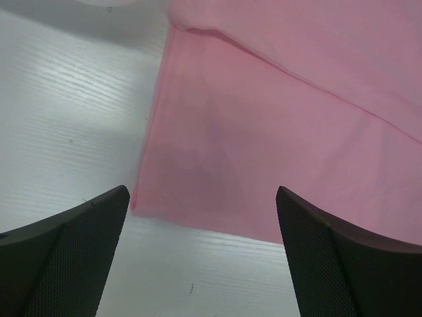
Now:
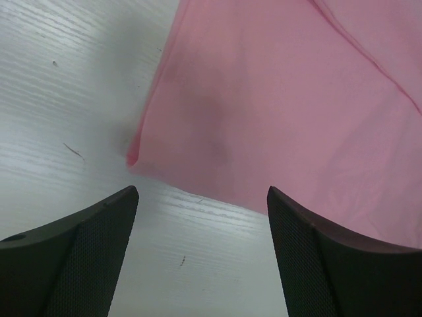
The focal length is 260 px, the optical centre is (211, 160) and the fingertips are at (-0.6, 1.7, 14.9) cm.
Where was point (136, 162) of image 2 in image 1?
[137, 205]
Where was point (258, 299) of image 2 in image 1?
out of view
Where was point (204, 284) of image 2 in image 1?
[215, 310]
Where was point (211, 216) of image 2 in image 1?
[213, 246]
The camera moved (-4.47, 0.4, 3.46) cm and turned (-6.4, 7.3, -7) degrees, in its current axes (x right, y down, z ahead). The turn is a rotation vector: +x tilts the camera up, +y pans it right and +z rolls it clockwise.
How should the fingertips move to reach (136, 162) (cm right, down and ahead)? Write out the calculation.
Same point in image 1: (137, 205)
Lens distortion: small
Without the rotation = (137, 205) rotated by (6.4, -7.3, 7) degrees = (97, 165)
Disparity in x = 97 − 136 = -39 px
Pixels from centre = 97 − 211 = -114 px
Depth = (focal length × move right − pixels from centre × move ahead) / disparity = (260 × (-4.47) − (-114) × 3.46) / (-39) = (-1162.2 − (-394.44)) / (-39) = -767.76 / (-39) = 19.7 cm
Right of the camera = (x − centre x) × depth / focal length = (136 − 211) × 19.7 / 260 = -5.7 cm
Down from the camera = (y − centre y) × depth / focal length = (162 − 160) × 19.7 / 260 = 0.2 cm
Offset = (right, down, depth) − fingertips = (-5.7, 0.2, 19.7) − (-0.6, 1.7, 14.9) = (-5.1, -1.5, 4.8) cm
Between the fingers? no
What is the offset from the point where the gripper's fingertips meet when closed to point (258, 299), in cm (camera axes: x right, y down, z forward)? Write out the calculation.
Same point in image 1: out of view, so can't triangulate
Estimated depth ≈ 31.5 cm
Right of the camera = (x − centre x) × depth / focal length = (258 − 211) × 31.5 / 260 = 5.7 cm
Down from the camera = (y − centre y) × depth / focal length = (299 − 160) × 31.5 / 260 = 16.8 cm
Offset = (right, down, depth) − fingertips = (5.7, 16.8, 31.5) − (-0.6, 1.7, 14.9) = (6.3, 15.1, 16.6) cm
Between the fingers? no
